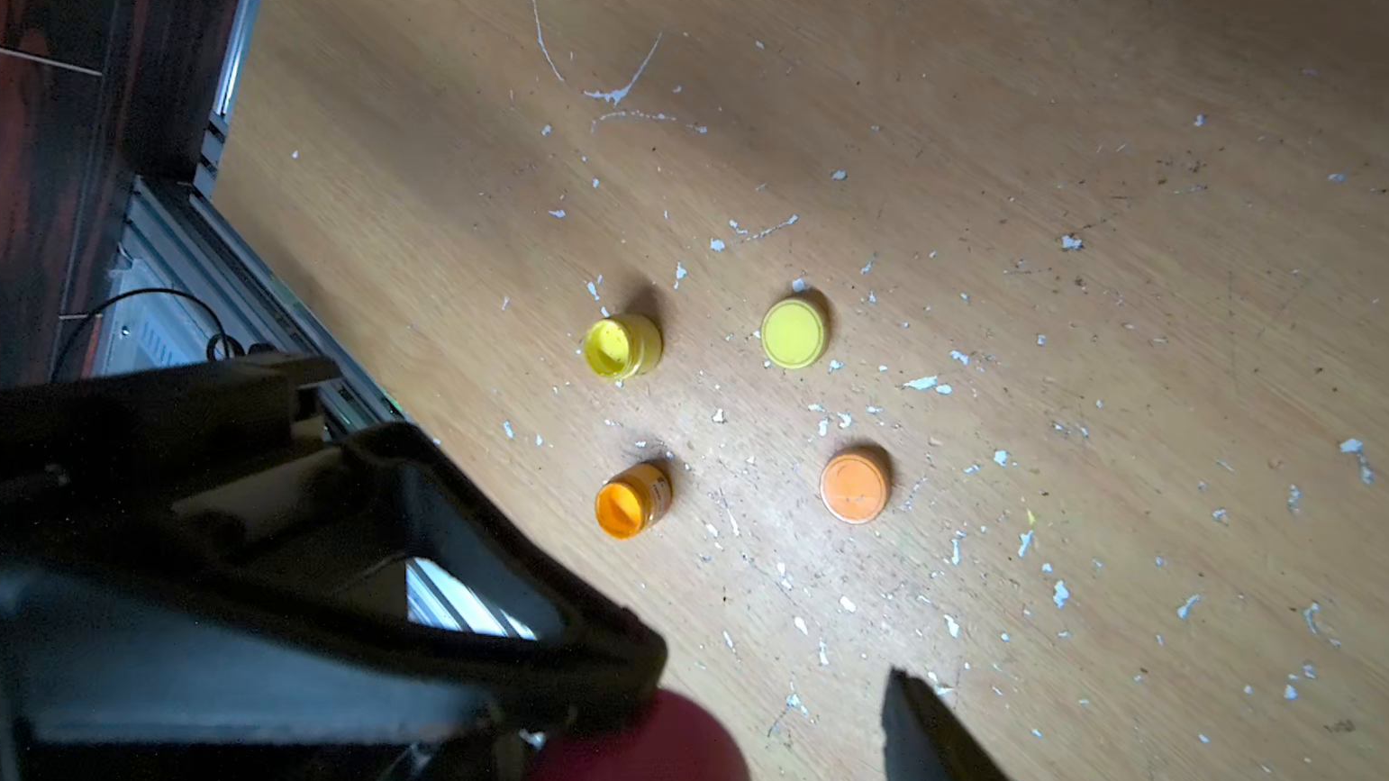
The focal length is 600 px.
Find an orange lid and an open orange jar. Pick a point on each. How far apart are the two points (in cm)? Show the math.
Orange lid: at (855, 486), depth ≈ 29.2 cm
Open orange jar: at (631, 500), depth ≈ 32.3 cm
Offset across the image ≈ 11.1 cm
Depth offset = 32.3 - 29.2 = 3.1 cm
Distance = √(offset across the image² + depth offset²) = √(11.1² + 3.1²) = 11.5 cm
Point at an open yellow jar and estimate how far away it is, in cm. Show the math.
Position in the image: (622, 347)
Edge pixels: (585, 359), (662, 333)
Span in pixels = √((662 - 585)² + (359 - 333)²) = 81 px
True span ≈ 4.4 cm
Distance = focal length × true span / span in pixels = 600 × 4.4 / 81 = 32.6 cm
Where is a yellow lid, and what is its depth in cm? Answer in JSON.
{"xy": [794, 333], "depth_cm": 29.6}
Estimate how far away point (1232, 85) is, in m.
0.22
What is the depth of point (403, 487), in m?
0.11
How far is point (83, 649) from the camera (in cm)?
7.4
